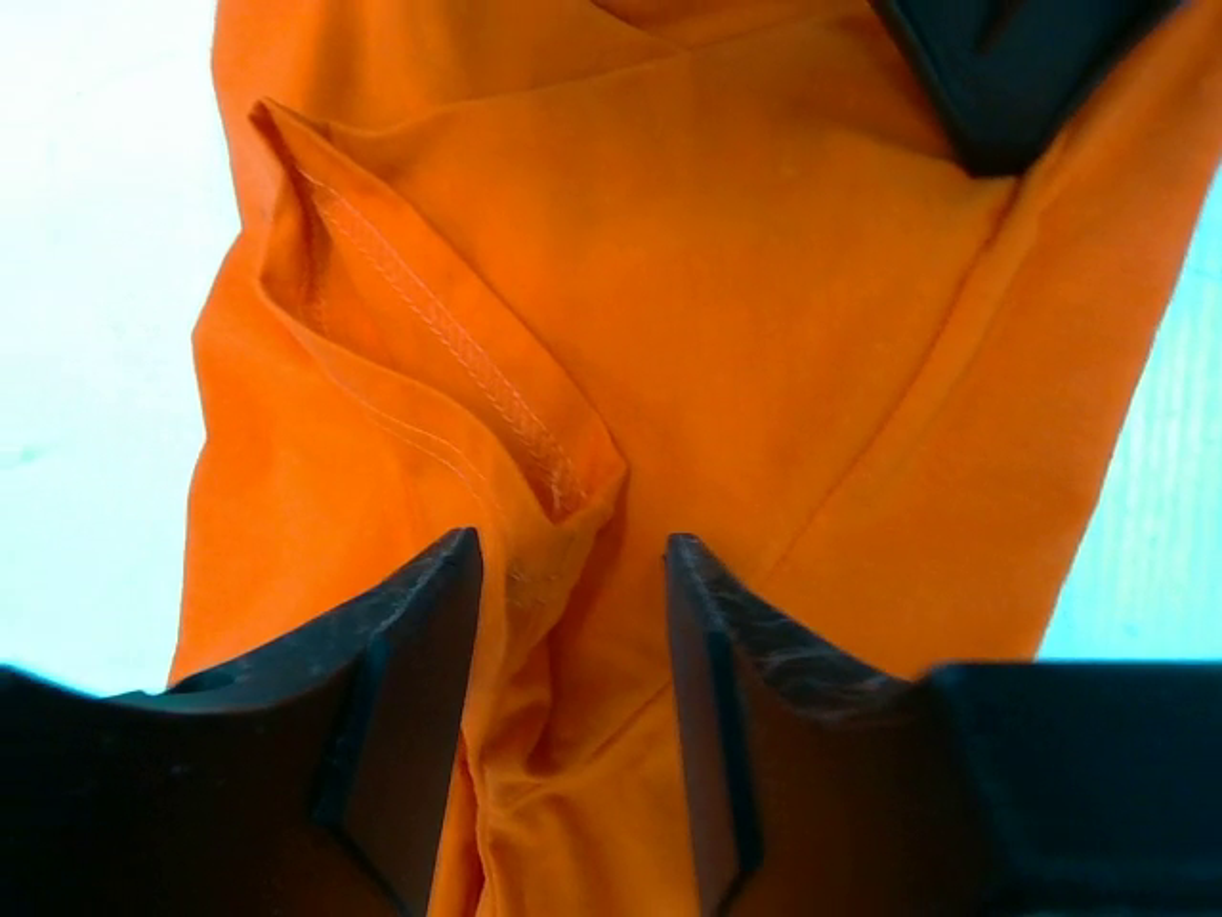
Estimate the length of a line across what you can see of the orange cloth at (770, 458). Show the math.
Physical size ≈ 22.5 cm
Opposite edges: (201, 458), (1108, 458)
Size in the image = 1108 − 201 = 907 px
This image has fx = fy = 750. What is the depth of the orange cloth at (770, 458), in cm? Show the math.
Depth = focal length × physical size ÷ size in the image = 750 × 22.5 ÷ 907 = 18.6 cm
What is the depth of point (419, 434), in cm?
17.7
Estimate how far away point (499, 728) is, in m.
0.160
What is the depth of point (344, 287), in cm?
19.2
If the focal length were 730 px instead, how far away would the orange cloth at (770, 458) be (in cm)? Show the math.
Depth = focal length × physical size ÷ size in the image = 730 × 22.5 ÷ 907 = 18.1 cm
